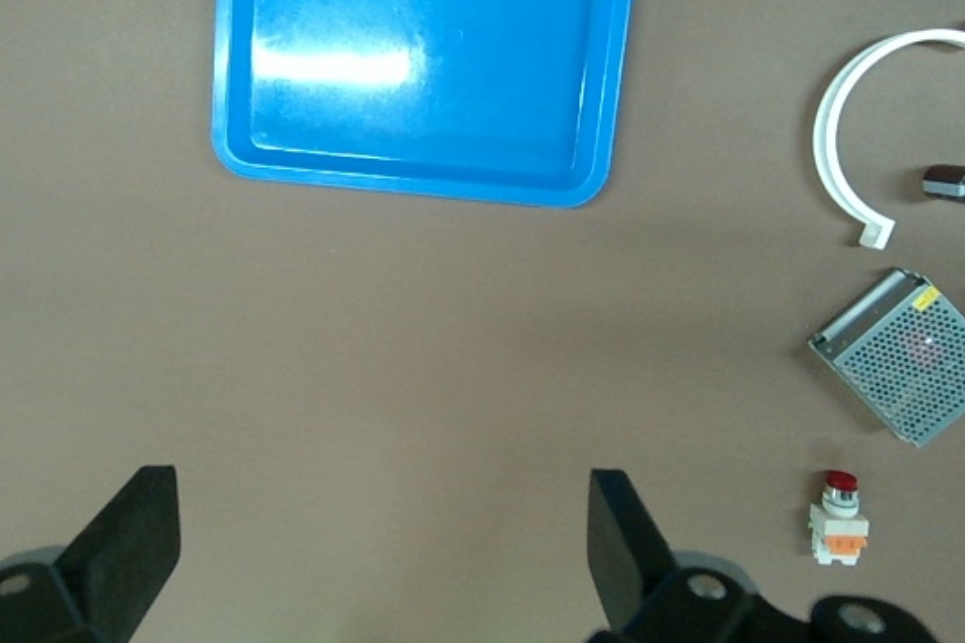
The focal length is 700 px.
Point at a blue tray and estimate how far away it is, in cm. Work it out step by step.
Position in the image: (233, 22)
Edges: (217, 12), (627, 40)
Span in pixels = sqrt((627 - 217)^2 + (40 - 12)^2) = 411 px
Physical span: about 33.4 cm
Distance = focal length * physical span / span in pixels = 700 * 33.4 / 411 = 56.9 cm
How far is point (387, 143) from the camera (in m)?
0.61
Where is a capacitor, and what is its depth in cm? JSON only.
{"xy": [956, 184], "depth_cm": 54.3}
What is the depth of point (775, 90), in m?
0.58
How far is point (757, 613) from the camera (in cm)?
10.1
